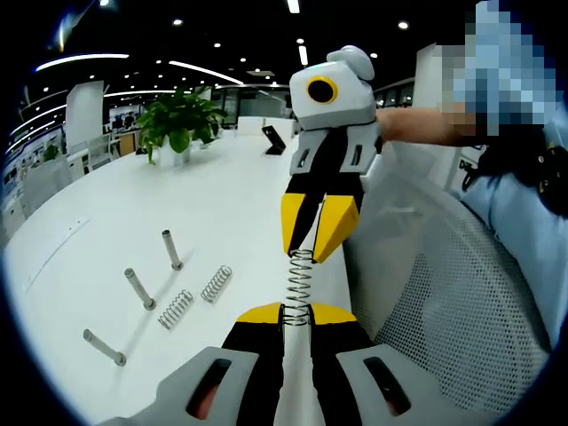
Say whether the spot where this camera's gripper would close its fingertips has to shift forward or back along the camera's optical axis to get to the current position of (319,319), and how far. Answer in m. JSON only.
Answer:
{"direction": "back", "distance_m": 0.031}

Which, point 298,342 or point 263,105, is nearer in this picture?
point 298,342

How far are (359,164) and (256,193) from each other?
340mm

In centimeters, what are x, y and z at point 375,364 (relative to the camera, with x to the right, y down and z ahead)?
(2.9, 5.3, 4.6)

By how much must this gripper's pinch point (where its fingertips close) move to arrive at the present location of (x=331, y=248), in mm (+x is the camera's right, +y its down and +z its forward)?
(22, -36, 7)

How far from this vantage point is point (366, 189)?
135mm

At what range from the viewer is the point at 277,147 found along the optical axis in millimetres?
855

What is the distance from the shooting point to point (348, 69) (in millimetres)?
123

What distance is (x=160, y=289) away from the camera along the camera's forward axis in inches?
7.14

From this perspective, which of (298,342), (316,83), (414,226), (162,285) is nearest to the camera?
(316,83)

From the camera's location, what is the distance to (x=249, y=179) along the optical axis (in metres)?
0.526

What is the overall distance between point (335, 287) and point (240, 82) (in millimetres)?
6413

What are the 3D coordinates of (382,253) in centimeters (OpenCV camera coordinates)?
(12.6, 5.4, 24.2)

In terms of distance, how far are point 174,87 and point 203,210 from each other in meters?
6.689

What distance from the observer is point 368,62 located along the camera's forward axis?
5.04 inches

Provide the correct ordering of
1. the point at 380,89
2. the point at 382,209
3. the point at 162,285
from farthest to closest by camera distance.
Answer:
the point at 380,89 > the point at 382,209 > the point at 162,285

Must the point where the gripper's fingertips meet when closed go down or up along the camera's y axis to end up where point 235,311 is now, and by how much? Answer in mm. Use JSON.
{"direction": "down", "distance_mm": 49}

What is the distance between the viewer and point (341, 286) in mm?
230

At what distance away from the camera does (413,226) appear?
21.9 cm

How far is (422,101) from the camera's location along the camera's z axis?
1676mm

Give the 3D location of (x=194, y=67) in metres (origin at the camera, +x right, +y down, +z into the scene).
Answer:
(-2.800, -4.231, 3.562)

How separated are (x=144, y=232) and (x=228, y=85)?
6.317m

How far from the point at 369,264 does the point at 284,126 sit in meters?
1.351

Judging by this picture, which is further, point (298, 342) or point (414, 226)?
point (414, 226)

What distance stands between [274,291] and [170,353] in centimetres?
14.6

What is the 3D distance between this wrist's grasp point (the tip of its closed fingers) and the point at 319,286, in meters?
0.121

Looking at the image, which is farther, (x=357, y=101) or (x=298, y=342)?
(x=298, y=342)
